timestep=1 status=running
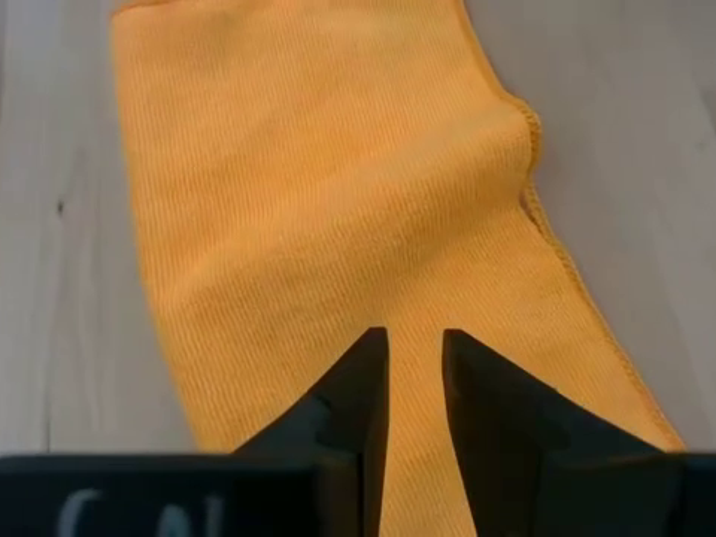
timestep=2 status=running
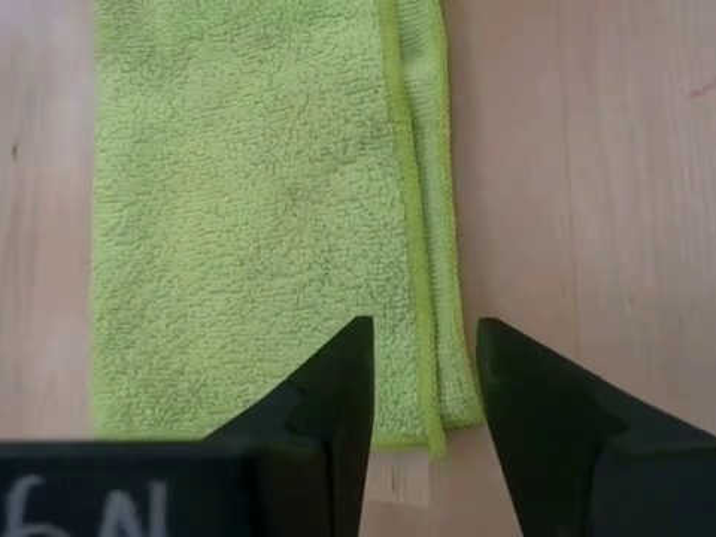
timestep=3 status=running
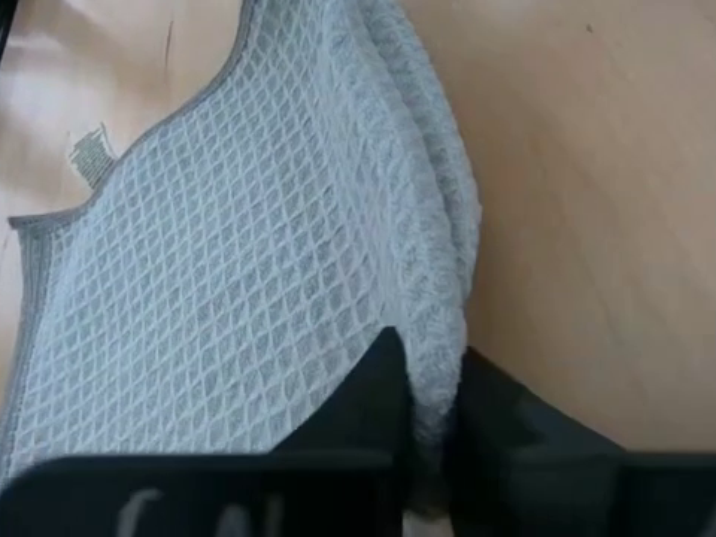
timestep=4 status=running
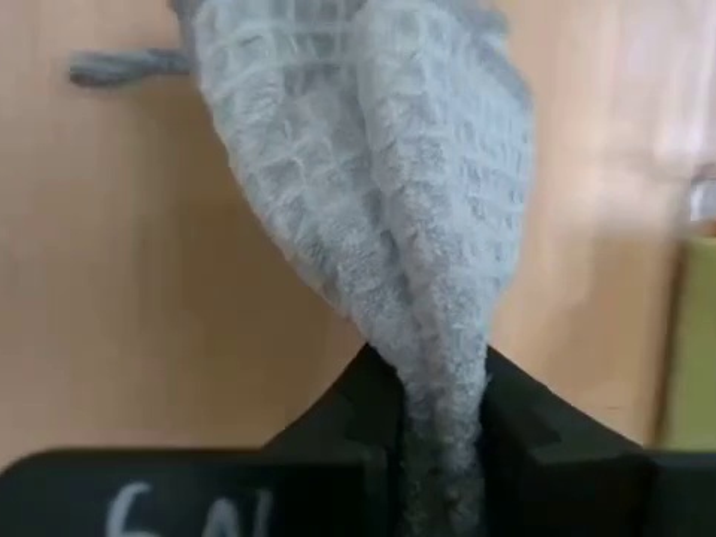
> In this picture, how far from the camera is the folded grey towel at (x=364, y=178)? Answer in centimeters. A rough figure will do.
9 centimeters.
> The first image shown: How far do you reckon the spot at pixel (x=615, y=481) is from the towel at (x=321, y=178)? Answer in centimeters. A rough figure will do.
18 centimeters.
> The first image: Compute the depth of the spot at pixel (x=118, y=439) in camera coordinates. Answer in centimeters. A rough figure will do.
19 centimeters.
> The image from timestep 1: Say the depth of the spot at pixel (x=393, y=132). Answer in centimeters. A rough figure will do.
21 centimeters.
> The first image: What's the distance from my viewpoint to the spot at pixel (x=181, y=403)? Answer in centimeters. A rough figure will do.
20 centimeters.
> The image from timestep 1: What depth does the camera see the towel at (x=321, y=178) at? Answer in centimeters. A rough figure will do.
21 centimeters.
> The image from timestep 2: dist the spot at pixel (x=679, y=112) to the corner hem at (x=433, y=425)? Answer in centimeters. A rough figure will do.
12 centimeters.
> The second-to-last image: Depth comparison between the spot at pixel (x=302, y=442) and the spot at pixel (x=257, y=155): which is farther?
The spot at pixel (x=257, y=155).
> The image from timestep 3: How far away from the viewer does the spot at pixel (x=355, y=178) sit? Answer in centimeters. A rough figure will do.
13 centimeters.
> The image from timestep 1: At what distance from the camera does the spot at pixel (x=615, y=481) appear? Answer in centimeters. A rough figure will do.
4 centimeters.
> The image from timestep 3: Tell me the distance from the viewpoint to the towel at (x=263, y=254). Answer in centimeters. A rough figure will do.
15 centimeters.
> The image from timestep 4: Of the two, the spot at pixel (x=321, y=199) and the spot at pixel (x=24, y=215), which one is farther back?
The spot at pixel (x=24, y=215).
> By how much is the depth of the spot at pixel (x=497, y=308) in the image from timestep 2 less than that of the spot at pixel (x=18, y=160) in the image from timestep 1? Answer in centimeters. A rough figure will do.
8 centimeters.
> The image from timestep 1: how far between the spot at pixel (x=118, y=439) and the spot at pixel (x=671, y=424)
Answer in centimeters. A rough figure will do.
22 centimeters.
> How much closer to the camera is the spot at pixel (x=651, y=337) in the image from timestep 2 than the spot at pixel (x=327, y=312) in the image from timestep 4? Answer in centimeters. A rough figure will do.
3 centimeters.
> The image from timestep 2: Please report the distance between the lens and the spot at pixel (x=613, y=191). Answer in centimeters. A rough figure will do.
14 centimeters.
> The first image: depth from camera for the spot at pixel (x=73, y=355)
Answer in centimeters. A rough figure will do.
21 centimeters.
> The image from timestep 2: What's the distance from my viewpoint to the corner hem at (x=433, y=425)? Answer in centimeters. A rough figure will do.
15 centimeters.
